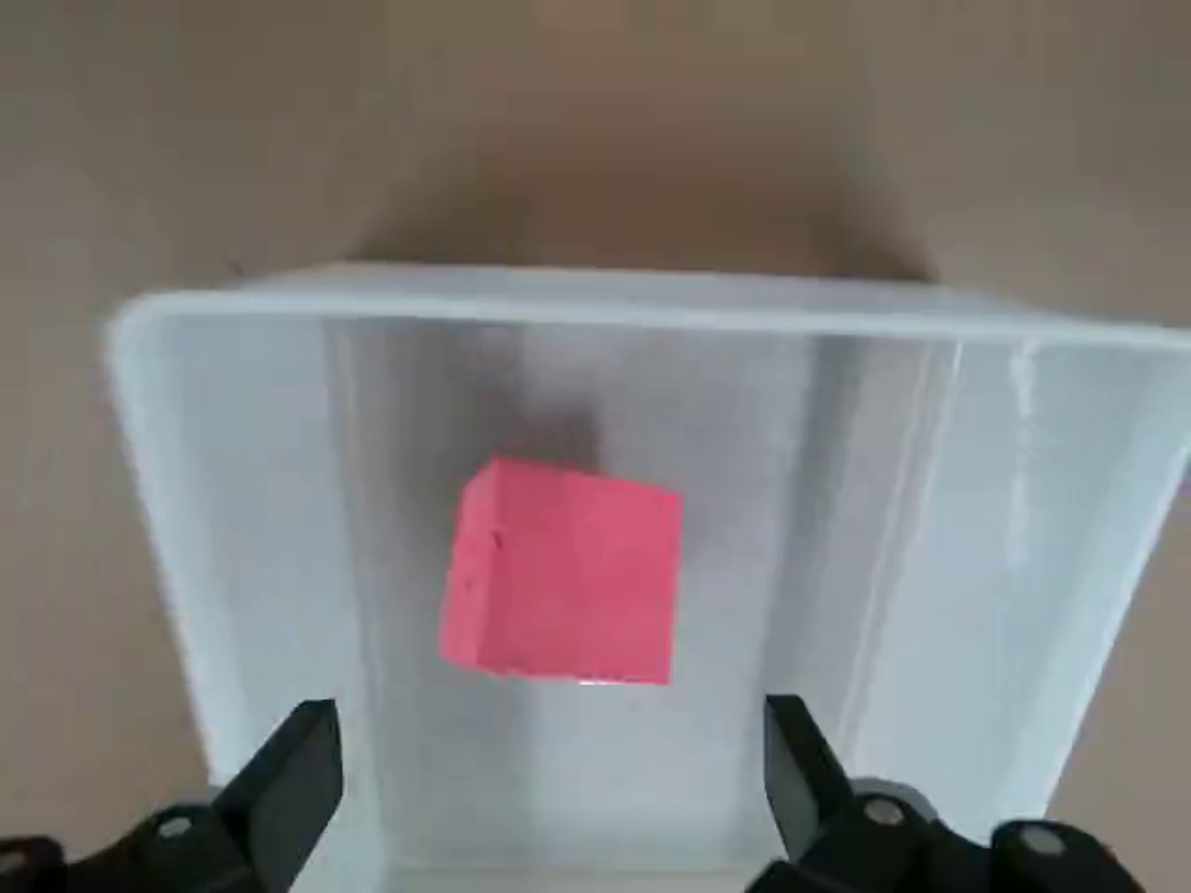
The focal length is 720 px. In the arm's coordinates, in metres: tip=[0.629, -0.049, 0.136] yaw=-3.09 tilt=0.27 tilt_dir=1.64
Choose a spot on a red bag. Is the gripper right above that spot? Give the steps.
Red bag: pixel (561, 575)
Where the gripper would land: (569, 531)
Error right in the image ≈ -0.003 m
Error up in the image ≈ -0.011 m
Image right, in the arm's axes = (cos(yaw), sin(yaw)) = (cos(-3.09), sin(-3.09)) = (-0.999, -0.052)
Image up, in the arm's axes = (-sin(yaw), cos(yaw)) = (0.052, -0.999)
Move = error right × image right + error up × image up = -0.003 × (-0.999, -0.052) + (-0.011) × (0.052, -0.999) = (0.002, 0.011) m
New position = tip + move = (0.629, -0.049) + (0.002, 0.011) = (0.631, -0.038) m
Length of the move = √(0.002² + 0.011²) = 0.011 m
Lined up (within 0.02 m)? 0.011 < 0.02, so yes
